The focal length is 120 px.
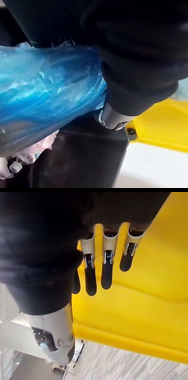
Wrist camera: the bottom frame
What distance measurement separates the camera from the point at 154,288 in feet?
0.66

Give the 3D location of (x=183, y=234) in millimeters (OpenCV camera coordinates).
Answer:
(126, -72, 175)

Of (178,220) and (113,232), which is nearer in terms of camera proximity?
(113,232)

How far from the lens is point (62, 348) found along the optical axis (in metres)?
0.07

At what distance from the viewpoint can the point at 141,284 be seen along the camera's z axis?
19.6 cm

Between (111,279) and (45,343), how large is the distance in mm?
101

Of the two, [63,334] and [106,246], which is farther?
[106,246]

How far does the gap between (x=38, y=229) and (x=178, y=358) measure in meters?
0.25

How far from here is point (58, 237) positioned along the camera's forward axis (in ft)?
0.14

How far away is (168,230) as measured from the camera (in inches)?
6.51

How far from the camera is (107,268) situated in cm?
13.8

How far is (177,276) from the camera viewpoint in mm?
201

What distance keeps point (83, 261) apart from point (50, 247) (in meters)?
0.09

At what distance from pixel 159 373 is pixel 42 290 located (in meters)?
1.00

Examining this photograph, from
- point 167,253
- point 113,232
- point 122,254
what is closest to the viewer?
point 113,232

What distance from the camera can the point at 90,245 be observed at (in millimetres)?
112

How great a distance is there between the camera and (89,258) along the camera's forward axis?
123 millimetres

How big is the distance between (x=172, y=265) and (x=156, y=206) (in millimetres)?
159

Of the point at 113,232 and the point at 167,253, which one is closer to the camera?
the point at 113,232

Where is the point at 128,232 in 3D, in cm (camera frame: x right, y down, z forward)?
(3.2, -5.0, 11.3)

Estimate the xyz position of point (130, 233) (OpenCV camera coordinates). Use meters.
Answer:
(0.033, -0.049, 0.112)

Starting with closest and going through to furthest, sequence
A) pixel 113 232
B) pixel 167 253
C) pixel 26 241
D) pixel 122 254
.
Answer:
pixel 26 241 → pixel 113 232 → pixel 122 254 → pixel 167 253
